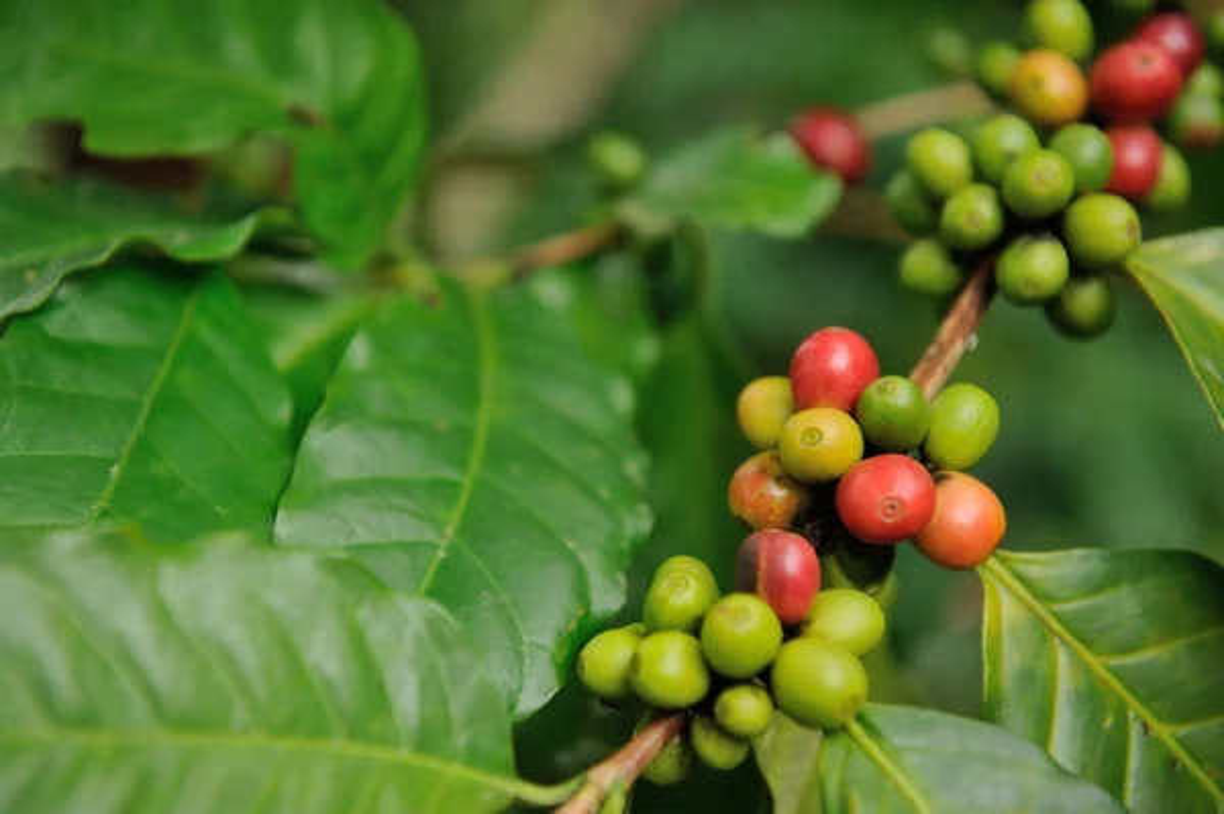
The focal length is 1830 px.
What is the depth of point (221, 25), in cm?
36.3
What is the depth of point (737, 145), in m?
0.395
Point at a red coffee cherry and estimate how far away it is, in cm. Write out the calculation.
Location: (886, 498)
Endpoints: (837, 511), (933, 488)
Span in the image = √((933 − 837)² + (511 − 488)²) = 99 px
Actual span ≈ 1.4 cm
Depth = focal length × actual span / span in the image = 1830 × 1.4 / 99 = 25.9 cm
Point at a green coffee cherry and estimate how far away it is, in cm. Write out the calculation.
Location: (819, 684)
Endpoints: (776, 659), (861, 706)
Span in the image = √((861 − 776)² + (706 − 659)²) = 97 px
Actual span ≈ 1.3 cm
Depth = focal length × actual span / span in the image = 1830 × 1.3 / 97 = 24.5 cm
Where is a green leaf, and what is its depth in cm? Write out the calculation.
Location: (480, 474)
Endpoints: (382, 311), (578, 645)
Span in the image = √((578 − 382)² + (645 − 311)²) = 387 px
Actual span ≈ 6.4 cm
Depth = focal length × actual span / span in the image = 1830 × 6.4 / 387 = 30.3 cm
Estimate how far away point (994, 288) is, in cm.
30.5
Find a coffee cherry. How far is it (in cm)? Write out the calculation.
Location: (961, 523)
Endpoints: (951, 568), (974, 478)
Span in the image = √((974 − 951)² + (568 − 478)²) = 93 px
Actual span ≈ 1.4 cm
Depth = focal length × actual span / span in the image = 1830 × 1.4 / 93 = 27.5 cm
